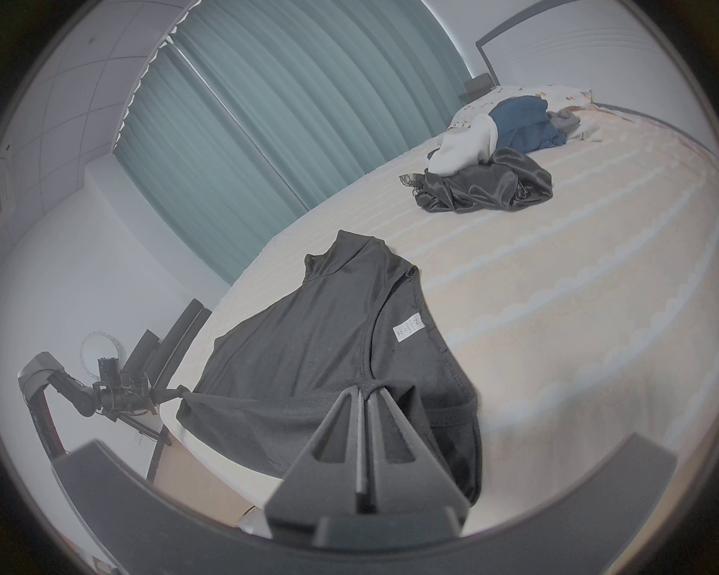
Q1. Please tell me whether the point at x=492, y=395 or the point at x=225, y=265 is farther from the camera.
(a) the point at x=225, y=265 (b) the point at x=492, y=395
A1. a

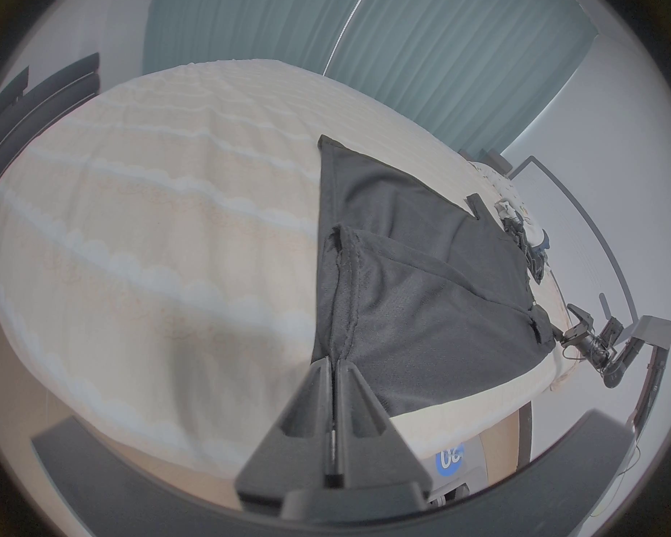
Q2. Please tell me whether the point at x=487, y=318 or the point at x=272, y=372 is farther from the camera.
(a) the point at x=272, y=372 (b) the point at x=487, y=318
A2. b

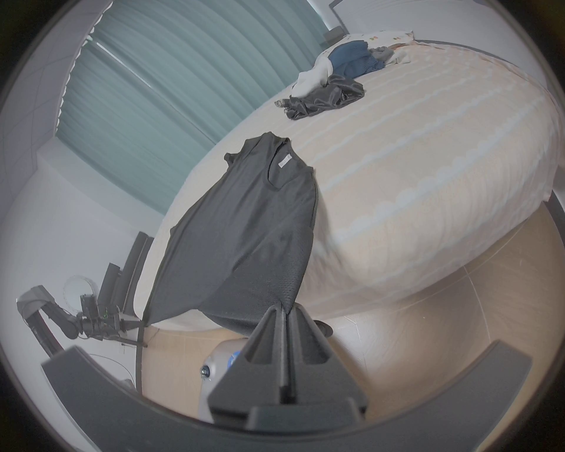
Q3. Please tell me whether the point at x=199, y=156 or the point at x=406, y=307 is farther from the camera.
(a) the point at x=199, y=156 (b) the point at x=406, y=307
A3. a

